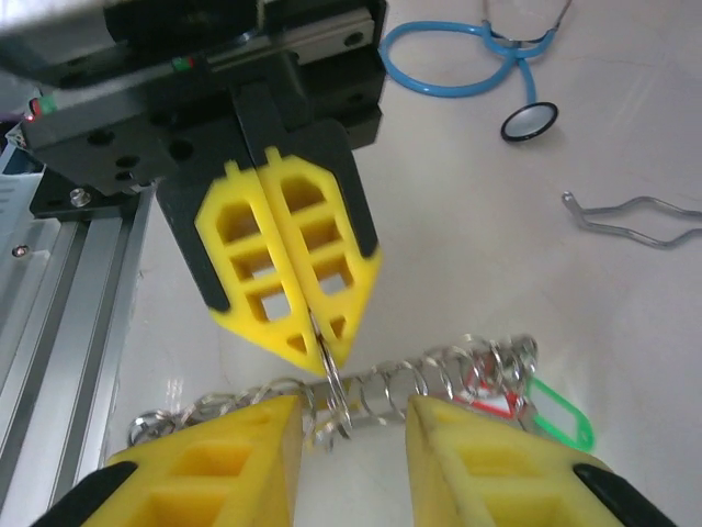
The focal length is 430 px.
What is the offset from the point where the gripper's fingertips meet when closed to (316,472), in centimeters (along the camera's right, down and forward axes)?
(-1.7, 6.4, 10.7)

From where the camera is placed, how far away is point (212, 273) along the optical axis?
0.114 metres

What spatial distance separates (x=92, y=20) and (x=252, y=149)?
4.4 cm

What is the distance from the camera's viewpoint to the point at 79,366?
23.4 centimetres

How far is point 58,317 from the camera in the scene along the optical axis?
0.252 m

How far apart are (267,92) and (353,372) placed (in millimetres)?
161

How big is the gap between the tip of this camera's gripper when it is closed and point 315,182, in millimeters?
60

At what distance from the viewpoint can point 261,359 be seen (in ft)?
0.775

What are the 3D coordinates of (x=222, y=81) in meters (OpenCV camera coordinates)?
(-0.032, -0.046, 0.109)

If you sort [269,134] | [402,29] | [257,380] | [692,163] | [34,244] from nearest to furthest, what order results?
[269,134], [257,380], [34,244], [692,163], [402,29]

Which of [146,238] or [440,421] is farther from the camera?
[146,238]

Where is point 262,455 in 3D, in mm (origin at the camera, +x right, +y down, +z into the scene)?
(-13, 30, 66)

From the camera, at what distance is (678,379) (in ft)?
0.757

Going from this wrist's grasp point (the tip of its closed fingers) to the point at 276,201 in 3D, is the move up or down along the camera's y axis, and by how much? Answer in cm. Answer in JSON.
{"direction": "up", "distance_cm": 5.0}

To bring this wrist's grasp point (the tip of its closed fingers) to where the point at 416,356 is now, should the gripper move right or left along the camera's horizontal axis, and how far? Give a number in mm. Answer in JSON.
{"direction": "right", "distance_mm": 36}

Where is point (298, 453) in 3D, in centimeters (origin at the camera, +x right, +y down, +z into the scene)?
(-1.1, 4.0, 9.0)

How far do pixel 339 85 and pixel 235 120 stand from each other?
0.040 m

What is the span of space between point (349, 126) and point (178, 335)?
0.161 metres

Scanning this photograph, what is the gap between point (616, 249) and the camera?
11.27 inches

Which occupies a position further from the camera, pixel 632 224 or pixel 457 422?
pixel 632 224

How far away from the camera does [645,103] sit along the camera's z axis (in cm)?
39.4

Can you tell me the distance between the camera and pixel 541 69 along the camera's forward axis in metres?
0.431

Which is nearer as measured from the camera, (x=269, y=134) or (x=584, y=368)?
(x=269, y=134)

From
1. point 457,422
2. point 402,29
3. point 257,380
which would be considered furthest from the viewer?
point 402,29

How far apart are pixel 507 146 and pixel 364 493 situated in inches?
11.19

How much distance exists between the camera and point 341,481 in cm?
19.9

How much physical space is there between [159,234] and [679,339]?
32.8 cm
